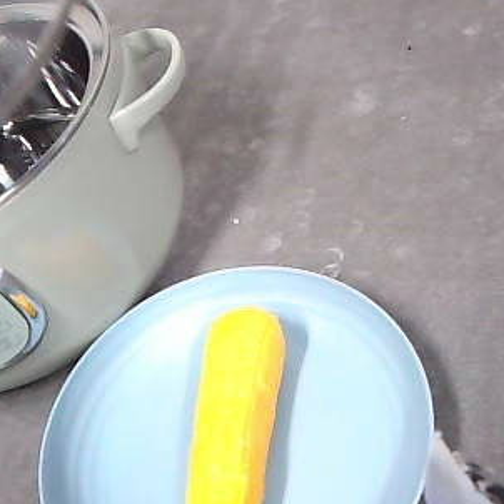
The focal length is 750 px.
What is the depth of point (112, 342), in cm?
42.8
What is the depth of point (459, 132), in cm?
45.7
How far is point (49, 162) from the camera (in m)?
0.361
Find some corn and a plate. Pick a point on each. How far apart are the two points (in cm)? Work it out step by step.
Corn: at (246, 339), depth ≈ 37.5 cm
Plate: at (352, 429), depth ≈ 36.6 cm
Gap in the image plane ≈ 6.7 cm
Depth gap = 37.5 − 36.6 = 0.9 cm
Total distance = √(gap in the image plane² + depth gap²) = √(6.7² + 0.9²) = 6.8 cm
